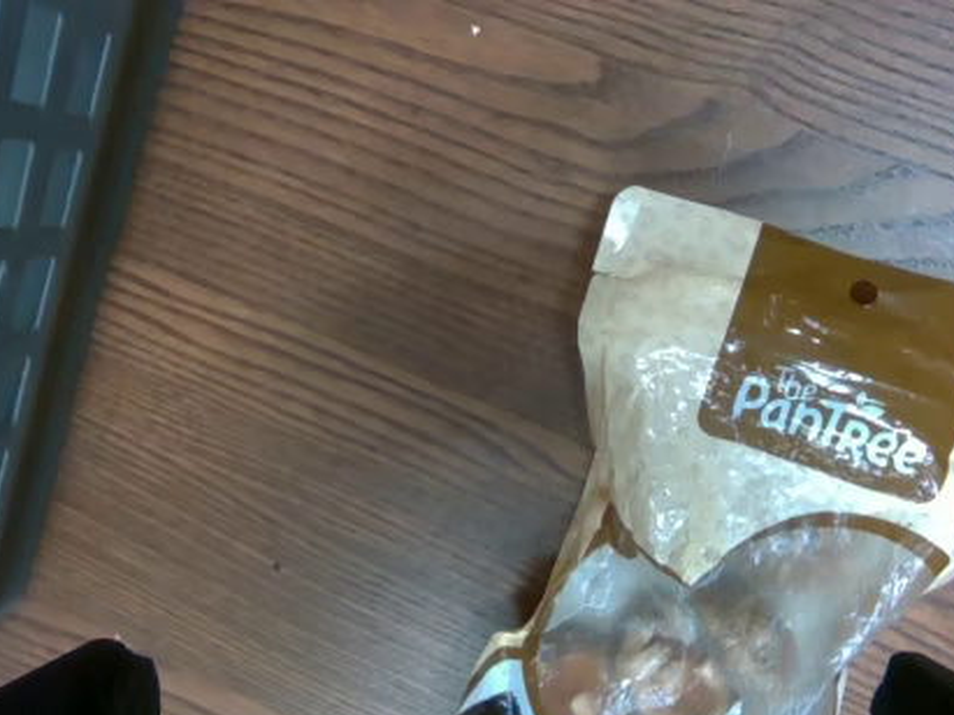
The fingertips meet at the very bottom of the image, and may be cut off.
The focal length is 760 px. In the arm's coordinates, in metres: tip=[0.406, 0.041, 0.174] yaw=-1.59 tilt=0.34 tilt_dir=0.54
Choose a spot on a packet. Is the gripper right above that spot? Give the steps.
Packet: at (841, 407)
Spot straight below the gripper: (593, 437)
Offset right in the image ≈ 0.072 m
Offset up in the image ≈ 0.017 m
Image right, in the arm's axes = (cos(yaw), sin(yaw)) = (cos(-1.59), sin(-1.59)) = (-0.019, -1.000)
Image up, in the arm's axes = (-sin(yaw), cos(yaw)) = (1.000, -0.019)
Move = offset right × image right + offset up × image up = 0.072 × (-0.019, -1.000) + 0.017 × (1.000, -0.019) = (0.016, -0.072) m
New position = tip + move = (0.406, 0.041) + (0.016, -0.072) = (0.422, -0.031) m
Distance to move = √(0.016² + (-0.072)²) = 0.074 m
Lined up (within 0.02 m)? 0.074 ≥ 0.02, so no
